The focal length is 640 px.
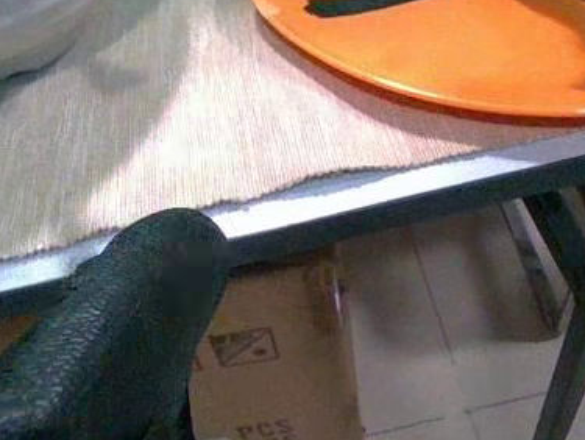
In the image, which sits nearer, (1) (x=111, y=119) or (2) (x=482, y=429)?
(1) (x=111, y=119)

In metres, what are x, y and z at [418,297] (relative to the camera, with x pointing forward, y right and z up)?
(0.882, 0.178, -0.109)

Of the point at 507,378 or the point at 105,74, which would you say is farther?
the point at 507,378

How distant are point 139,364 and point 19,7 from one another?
0.198m

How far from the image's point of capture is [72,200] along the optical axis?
0.792ft

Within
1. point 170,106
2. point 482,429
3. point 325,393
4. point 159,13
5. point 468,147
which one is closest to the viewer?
point 468,147

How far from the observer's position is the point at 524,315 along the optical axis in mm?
845

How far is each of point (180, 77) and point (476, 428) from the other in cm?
68.4

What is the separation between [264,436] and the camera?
71.9 cm

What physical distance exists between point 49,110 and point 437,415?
26.94 inches

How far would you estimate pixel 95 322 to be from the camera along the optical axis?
69mm

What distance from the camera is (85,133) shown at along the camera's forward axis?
10.25 inches

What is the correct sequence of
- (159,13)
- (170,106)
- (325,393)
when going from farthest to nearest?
(325,393)
(159,13)
(170,106)

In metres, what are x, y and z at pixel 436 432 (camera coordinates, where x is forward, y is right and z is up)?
(0.807, 0.185, -0.273)

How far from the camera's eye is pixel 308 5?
0.894 ft

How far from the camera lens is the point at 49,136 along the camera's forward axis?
0.863 ft

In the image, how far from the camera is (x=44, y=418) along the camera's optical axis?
2.34 inches

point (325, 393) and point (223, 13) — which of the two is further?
point (325, 393)

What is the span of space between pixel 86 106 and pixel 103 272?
0.208 m

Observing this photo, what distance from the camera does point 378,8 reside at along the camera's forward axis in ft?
0.876

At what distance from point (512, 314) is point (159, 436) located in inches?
33.05

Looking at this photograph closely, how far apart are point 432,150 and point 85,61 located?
159 millimetres

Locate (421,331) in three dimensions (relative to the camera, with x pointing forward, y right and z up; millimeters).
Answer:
(862, 178, -153)
